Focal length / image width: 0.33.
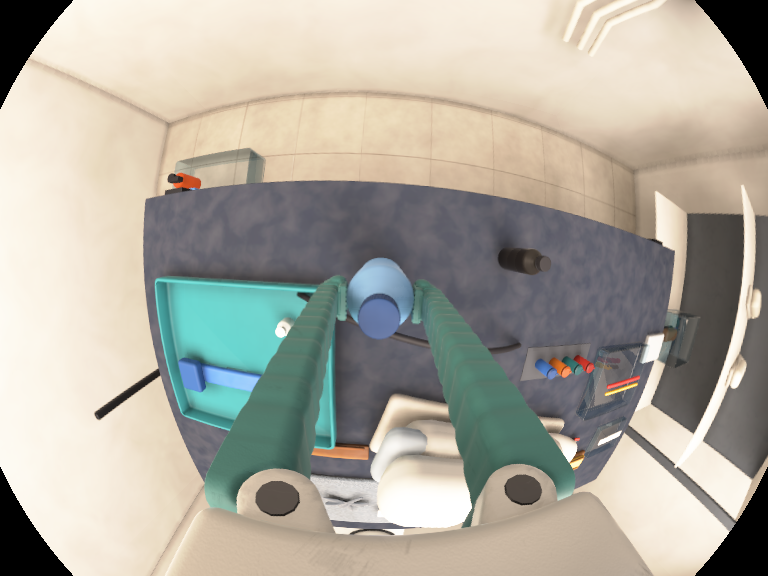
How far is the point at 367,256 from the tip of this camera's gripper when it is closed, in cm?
16.6

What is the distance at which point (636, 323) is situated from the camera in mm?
505

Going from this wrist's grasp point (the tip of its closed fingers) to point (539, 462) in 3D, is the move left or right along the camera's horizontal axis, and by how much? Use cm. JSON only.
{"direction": "right", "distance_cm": 4.8}

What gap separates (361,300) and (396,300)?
32mm

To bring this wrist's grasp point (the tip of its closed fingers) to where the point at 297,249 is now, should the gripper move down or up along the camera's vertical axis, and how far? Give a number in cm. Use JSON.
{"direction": "up", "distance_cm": 8.3}

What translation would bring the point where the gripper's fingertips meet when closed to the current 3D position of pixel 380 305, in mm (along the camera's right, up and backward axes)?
(3, -1, 106)

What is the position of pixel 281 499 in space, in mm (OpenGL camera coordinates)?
(-20, -42, -36)

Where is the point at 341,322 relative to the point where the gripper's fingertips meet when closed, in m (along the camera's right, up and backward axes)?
(-0.074, -0.052, -0.168)

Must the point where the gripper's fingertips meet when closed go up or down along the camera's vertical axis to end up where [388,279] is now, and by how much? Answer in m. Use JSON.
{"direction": "up", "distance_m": 0.021}

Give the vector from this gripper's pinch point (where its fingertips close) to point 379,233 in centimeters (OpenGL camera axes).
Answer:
(-0.3, 10.9, -14.3)

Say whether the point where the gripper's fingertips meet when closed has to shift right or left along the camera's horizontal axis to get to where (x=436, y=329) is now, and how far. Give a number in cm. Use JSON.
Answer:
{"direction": "right", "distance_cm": 4.3}

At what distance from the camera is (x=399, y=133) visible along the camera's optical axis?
3.508ft

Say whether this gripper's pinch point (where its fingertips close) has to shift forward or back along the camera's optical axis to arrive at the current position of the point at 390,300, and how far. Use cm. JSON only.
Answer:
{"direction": "back", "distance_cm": 10.3}

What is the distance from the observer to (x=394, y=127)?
3.487 feet

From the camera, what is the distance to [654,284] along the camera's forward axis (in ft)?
1.60

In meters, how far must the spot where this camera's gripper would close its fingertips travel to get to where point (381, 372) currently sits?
0.24

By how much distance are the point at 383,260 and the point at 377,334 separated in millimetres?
161

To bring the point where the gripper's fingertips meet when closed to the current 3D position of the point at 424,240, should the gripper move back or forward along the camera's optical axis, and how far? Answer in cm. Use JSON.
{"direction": "forward", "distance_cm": 14.7}

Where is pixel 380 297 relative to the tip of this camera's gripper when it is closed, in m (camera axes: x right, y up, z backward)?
(0.003, 0.005, 0.103)
